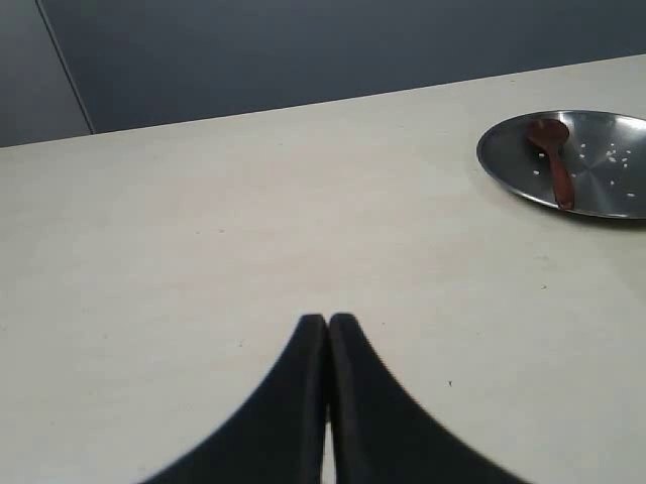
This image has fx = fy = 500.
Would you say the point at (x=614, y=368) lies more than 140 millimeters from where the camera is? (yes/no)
Yes

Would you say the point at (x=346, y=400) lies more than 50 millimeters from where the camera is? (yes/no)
Yes

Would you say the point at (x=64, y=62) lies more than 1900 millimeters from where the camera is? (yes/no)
No

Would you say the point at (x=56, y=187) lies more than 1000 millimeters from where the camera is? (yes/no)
No

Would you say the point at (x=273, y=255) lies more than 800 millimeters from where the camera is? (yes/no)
No

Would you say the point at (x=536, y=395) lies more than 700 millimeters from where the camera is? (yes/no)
No

